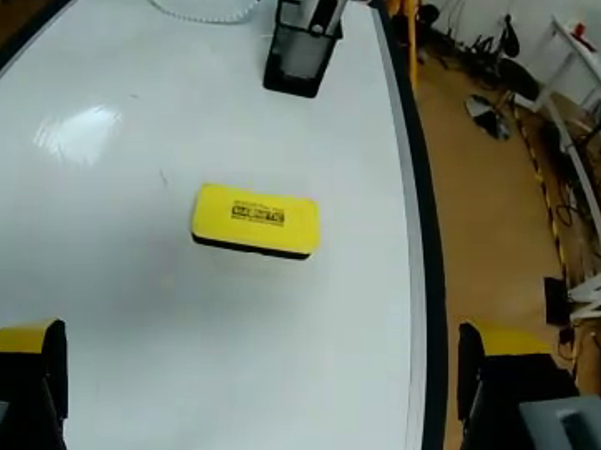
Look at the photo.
[request] What's the camera depth reading for the eraser at pixel (254, 223)? Round it.
[reply] approx. 30 centimeters
[request] Has the holder at pixel (302, 52) got more than 30 centimeters of space between it and the camera? Write 1 for yes and 0 for no.
[reply] 1
[request] Distance, the point at (435, 268) to the holder at pixel (302, 52)? Round it.
[reply] approx. 28 centimeters
[request] Not the pixel distance, the real one: how far is the eraser at pixel (254, 223) from the point at (263, 263)? Round it.
[reply] approx. 4 centimeters
[request] Find the distance between the point at (480, 231) and the camera. Round it.
[reply] approx. 147 centimeters
